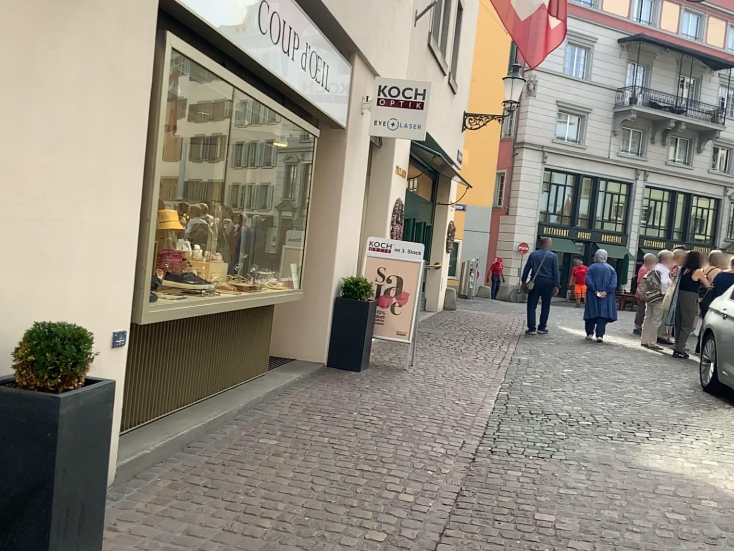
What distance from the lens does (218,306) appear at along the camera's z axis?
15.6 feet

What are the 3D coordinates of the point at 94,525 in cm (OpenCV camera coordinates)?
(-103, 95, 297)

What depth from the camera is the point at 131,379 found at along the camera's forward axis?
14.3ft

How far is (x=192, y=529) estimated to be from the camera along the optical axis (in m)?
3.38

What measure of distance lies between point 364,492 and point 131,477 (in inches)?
46.5

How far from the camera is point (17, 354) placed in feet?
9.34

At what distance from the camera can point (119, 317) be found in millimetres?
3678

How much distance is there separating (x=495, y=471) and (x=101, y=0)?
332 centimetres

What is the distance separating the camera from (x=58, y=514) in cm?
269

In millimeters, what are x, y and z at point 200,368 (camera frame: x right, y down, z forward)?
(-1054, 590, 4949)

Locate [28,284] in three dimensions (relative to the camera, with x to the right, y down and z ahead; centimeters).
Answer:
(-129, 4, 301)

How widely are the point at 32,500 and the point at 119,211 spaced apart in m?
1.39

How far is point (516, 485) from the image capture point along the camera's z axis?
443 cm

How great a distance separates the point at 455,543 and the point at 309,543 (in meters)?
0.67

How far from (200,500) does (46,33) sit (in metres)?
2.15

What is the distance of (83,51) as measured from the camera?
3.18 m

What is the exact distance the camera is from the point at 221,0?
4647 mm

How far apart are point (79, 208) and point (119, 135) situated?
0.43 metres
